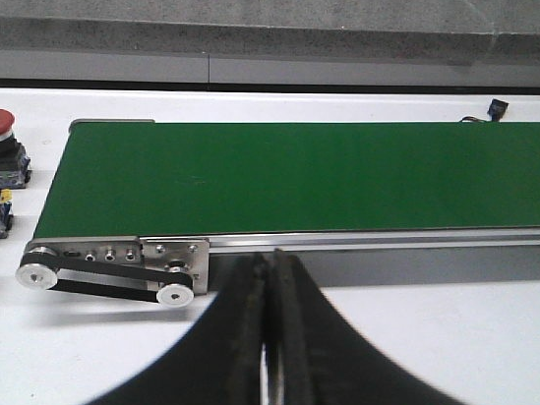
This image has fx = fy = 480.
point 356,322 camera range:
16.0 in
point 346,7 camera range:
25.5 in
point 509,323 camera range:
16.3 in
point 512,11 camera range:
26.9 in
point 368,173 camera range:
17.1 in
